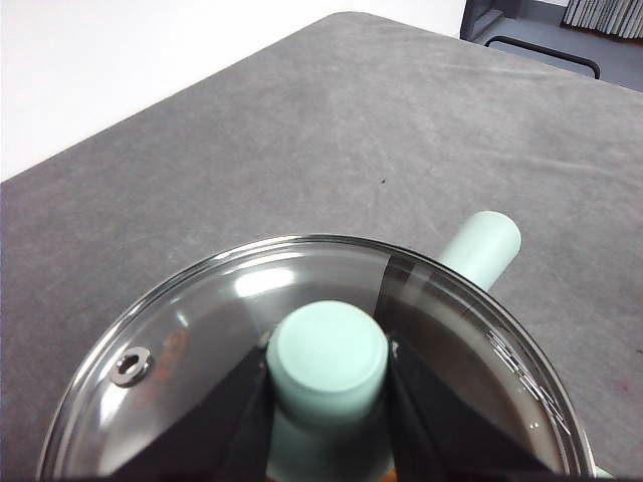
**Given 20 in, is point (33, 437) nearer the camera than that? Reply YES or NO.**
YES

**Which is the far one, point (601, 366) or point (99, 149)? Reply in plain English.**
Of the pair point (601, 366) and point (99, 149), the one farther out is point (99, 149).

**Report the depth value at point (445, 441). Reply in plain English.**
Relative to the camera, point (445, 441) sits at a depth of 3.1 in.

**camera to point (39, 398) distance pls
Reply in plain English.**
Point (39, 398) has a depth from the camera of 11.3 in.

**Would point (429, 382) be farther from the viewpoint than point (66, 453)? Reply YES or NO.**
NO

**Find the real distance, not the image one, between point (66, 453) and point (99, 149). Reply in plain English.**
The vector from point (66, 453) to point (99, 149) has a length of 15.7 in.

